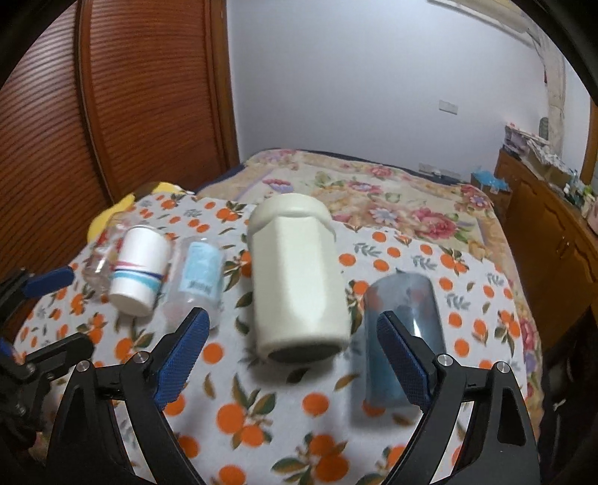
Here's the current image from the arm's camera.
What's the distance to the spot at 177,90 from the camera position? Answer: The camera is 76.7cm from the spot at 177,90.
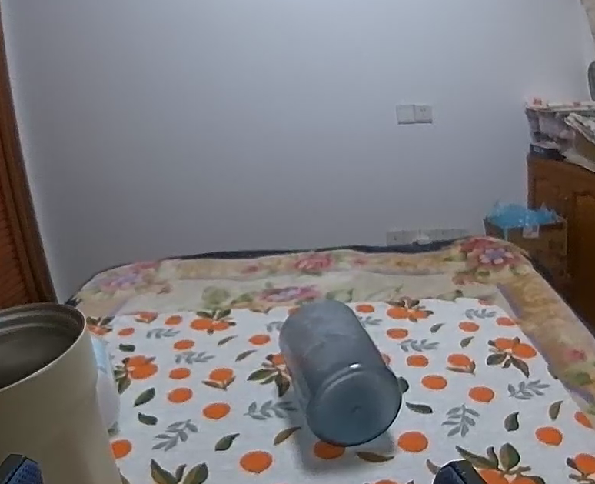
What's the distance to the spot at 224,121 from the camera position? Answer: The camera is 224.5cm from the spot at 224,121.
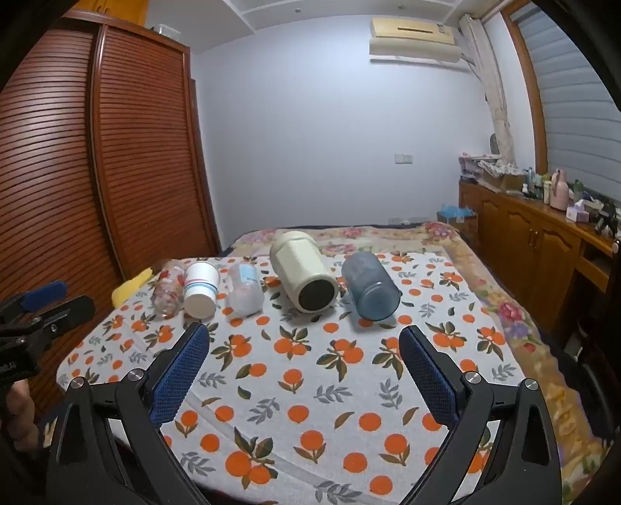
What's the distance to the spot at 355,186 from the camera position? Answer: The camera is 221.1cm from the spot at 355,186.
